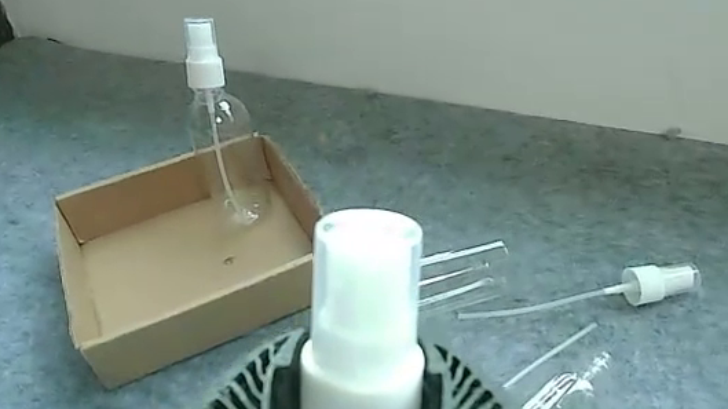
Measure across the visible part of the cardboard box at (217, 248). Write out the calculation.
Physical size ≈ 15.8 cm
Opposite edges: (66, 298), (318, 215)
Apparent size = √((318 - 66)² + (298 - 215)²) = 265 px
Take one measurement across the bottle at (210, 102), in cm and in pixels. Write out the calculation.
Physical size ≈ 13.5 cm
Opposite edges: (186, 39), (255, 221)
Apparent size = √((255 - 186)² + (221 - 39)²) = 195 px
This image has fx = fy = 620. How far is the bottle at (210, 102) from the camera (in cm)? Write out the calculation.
Depth = focal length · physical size / apparent size = 620 · 13.5 / 195 = 42.9 cm
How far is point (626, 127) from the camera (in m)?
0.514
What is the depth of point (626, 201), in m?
0.446
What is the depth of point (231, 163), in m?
0.418
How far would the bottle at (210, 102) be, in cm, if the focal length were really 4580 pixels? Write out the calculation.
Depth = focal length · physical size / apparent size = 4580 · 13.5 / 195 = 317.1 cm
